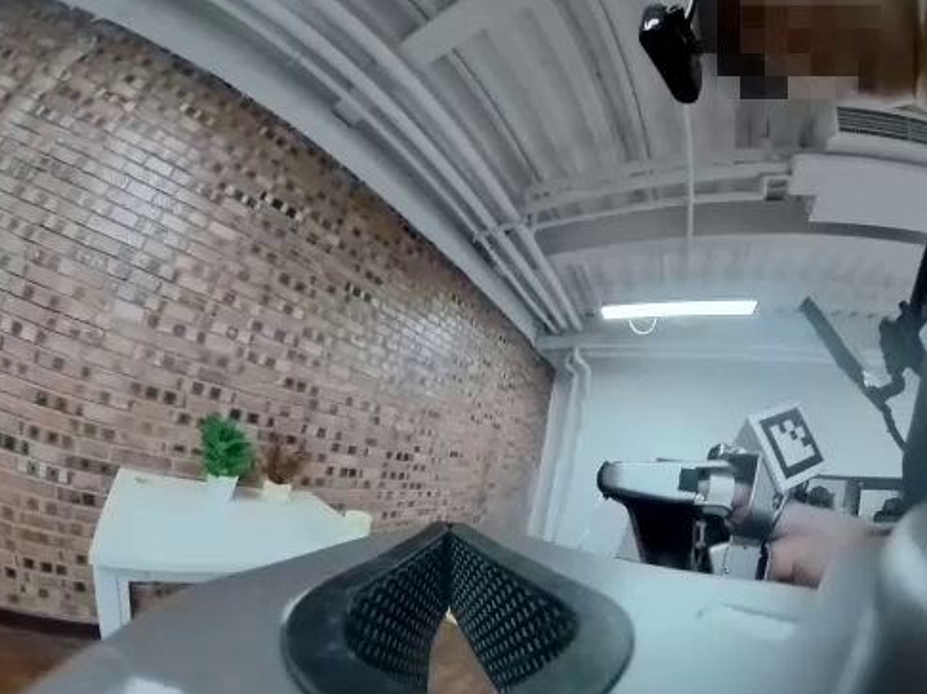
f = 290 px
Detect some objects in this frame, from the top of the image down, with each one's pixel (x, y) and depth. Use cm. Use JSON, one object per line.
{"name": "green potted plant", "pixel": [227, 456], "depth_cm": 81.8}
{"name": "brown potted plant", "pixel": [283, 462], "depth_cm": 96.3}
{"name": "pale yellow object", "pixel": [359, 523], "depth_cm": 86.2}

